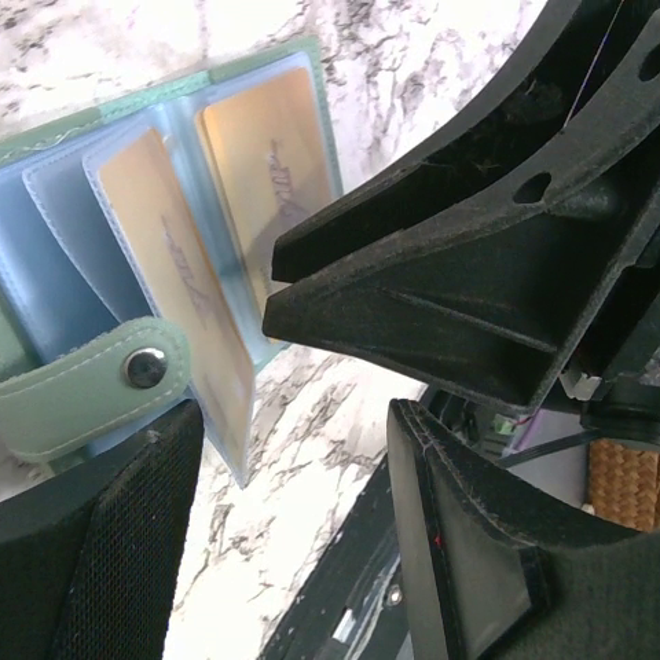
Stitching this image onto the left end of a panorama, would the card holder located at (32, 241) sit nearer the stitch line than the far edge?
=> no
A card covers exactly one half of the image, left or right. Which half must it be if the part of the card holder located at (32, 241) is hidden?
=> left
